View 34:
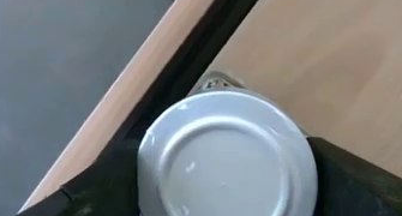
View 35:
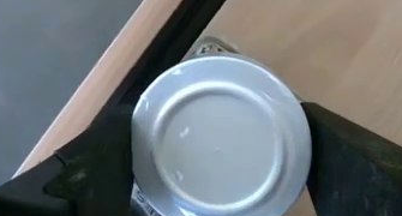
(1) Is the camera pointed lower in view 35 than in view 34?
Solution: yes
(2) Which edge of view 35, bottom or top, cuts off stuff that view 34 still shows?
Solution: top
